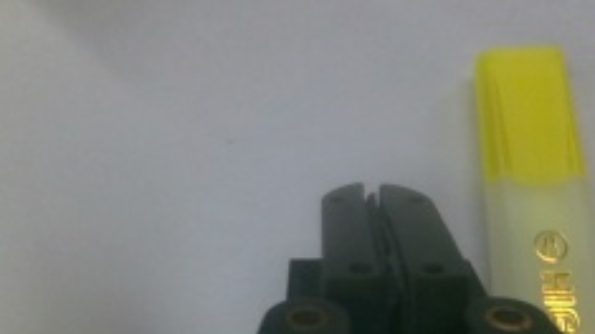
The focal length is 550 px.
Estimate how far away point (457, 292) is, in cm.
7.6
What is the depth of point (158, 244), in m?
0.151
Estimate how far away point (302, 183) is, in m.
0.153
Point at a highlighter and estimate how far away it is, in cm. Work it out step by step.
Pixel: (540, 206)
Edge pixels: (487, 232), (594, 212)
Apparent size = √((594 − 487)² + (232 − 212)²) = 109 px
Actual size ≈ 2.5 cm
Depth = focal length × actual size ÷ apparent size = 550 × 2.5 ÷ 109 = 12.6 cm
